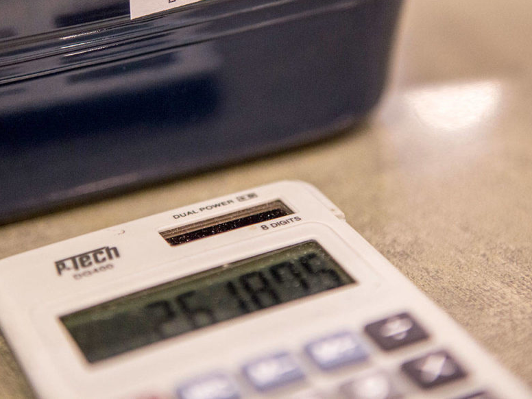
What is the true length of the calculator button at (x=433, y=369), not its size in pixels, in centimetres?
Physically, the calculator button at (x=433, y=369) is about 1.1 centimeters in length.
